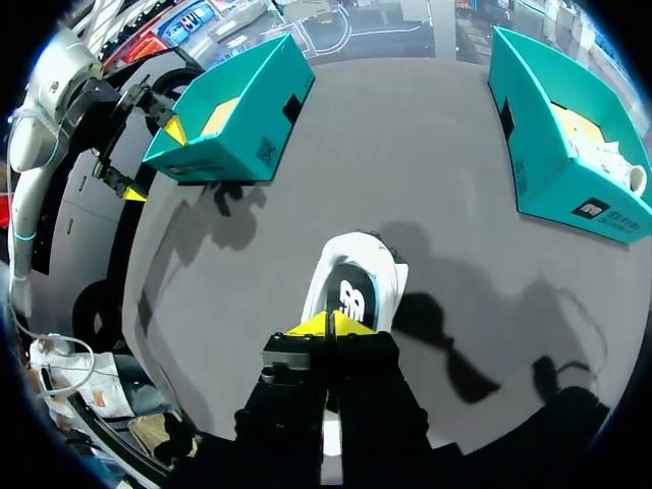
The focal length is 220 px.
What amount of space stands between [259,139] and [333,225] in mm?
185

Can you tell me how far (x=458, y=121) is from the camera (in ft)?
0.906

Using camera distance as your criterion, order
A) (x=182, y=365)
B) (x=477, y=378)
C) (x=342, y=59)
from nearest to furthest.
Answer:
(x=477, y=378)
(x=182, y=365)
(x=342, y=59)

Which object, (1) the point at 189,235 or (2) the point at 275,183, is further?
(1) the point at 189,235

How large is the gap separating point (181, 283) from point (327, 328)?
444mm

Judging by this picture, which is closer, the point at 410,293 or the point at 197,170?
the point at 410,293

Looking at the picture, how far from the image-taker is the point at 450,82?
298 mm

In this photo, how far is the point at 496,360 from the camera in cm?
18.0

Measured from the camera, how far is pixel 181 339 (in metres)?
0.351

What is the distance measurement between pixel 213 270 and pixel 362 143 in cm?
34.8

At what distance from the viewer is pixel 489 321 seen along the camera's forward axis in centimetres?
20.0

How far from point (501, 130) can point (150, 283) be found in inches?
34.83

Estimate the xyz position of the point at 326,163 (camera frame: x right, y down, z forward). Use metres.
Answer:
(-0.007, -0.115, 0.336)

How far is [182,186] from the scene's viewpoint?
0.486 metres

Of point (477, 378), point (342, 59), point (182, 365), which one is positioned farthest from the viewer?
point (342, 59)

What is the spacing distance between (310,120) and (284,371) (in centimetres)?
41.3

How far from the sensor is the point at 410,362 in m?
0.221

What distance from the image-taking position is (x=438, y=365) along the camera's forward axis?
208 millimetres

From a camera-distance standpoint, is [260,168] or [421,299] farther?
[260,168]

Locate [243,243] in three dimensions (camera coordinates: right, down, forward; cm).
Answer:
(-14.9, 1.6, 35.0)

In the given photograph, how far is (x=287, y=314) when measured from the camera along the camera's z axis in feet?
0.955

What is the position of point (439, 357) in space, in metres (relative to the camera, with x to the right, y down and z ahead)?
(0.134, 0.151, 0.211)

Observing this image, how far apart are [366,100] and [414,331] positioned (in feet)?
1.284
